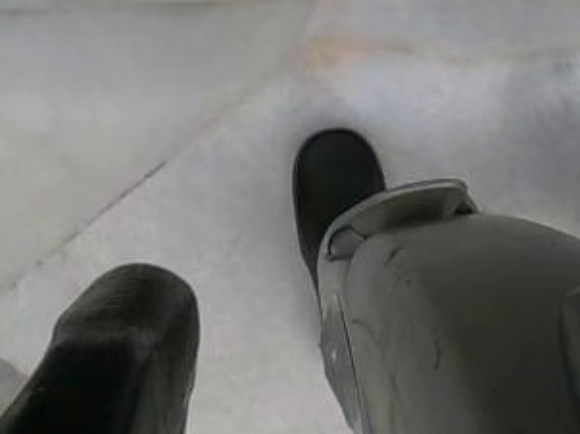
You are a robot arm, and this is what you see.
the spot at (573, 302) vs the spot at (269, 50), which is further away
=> The spot at (269, 50)
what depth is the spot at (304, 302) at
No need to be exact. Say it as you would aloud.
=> Sixty centimetres
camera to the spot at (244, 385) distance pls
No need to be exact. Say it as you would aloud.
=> Sixty centimetres
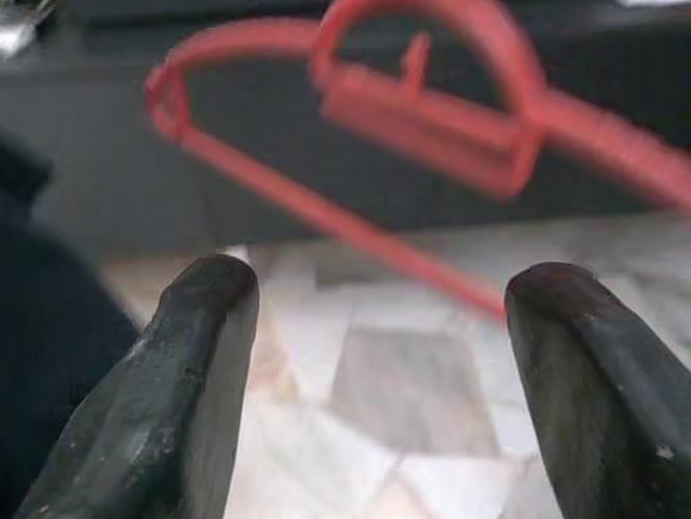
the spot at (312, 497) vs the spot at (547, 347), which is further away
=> The spot at (312, 497)
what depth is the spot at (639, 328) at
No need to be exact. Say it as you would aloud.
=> Seven centimetres
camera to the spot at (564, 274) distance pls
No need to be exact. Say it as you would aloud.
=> Nine centimetres
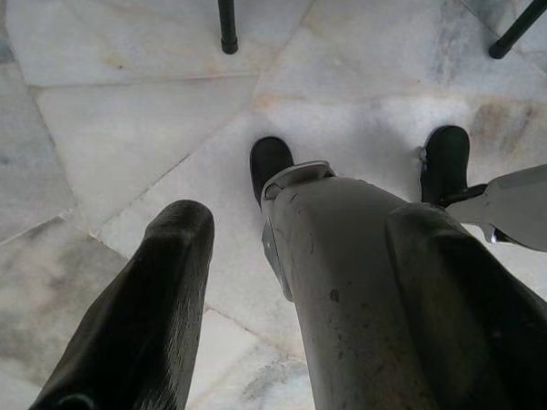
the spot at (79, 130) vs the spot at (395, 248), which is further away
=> The spot at (79, 130)
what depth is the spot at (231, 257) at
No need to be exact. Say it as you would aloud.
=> Sixty-one centimetres
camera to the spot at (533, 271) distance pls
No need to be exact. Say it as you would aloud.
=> Sixty-six centimetres
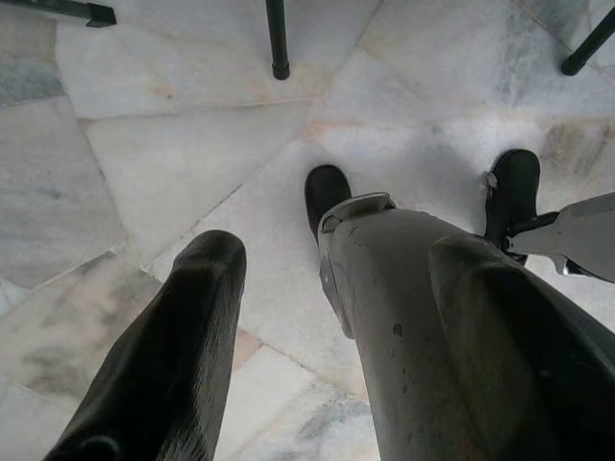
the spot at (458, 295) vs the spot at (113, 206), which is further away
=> The spot at (113, 206)
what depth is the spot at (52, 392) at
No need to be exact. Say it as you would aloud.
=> Sixty-five centimetres
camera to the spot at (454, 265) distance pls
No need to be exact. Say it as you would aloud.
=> Nine centimetres
